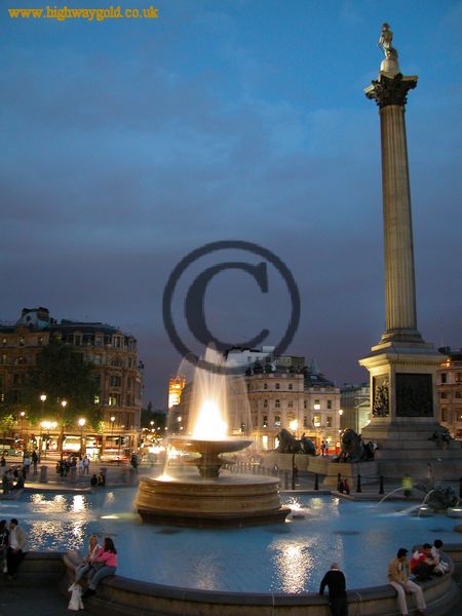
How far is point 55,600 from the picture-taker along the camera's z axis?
1173 centimetres

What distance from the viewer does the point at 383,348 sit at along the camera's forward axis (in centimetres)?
3575

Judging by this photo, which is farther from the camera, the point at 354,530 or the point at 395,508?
the point at 395,508

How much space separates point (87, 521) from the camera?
18.9 meters

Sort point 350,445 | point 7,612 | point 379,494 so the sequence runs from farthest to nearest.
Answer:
point 350,445 > point 379,494 > point 7,612

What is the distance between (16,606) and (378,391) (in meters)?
27.4

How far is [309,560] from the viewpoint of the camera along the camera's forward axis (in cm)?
1343

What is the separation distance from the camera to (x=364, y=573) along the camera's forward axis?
482 inches

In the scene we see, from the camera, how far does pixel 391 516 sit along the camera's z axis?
20.1 meters

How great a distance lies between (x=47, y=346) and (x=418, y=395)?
4725cm

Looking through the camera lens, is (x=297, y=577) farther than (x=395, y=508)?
No

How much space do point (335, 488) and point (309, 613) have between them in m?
19.4

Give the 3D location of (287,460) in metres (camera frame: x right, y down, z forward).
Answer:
(3.50, 9.38, 39.31)

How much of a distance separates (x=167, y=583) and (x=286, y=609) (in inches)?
98.0

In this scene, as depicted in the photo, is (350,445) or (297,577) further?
(350,445)

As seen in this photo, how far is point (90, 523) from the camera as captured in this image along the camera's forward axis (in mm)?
18422

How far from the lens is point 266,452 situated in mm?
47094

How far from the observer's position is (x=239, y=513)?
1722 cm

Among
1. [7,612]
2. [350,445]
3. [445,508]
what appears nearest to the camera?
[7,612]

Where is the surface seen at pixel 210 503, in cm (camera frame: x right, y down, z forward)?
(-54, 527, 1723)

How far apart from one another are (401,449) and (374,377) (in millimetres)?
4878

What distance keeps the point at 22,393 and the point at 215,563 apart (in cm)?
5997

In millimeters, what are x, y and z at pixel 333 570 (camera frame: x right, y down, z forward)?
(1605, 4122, 10047)
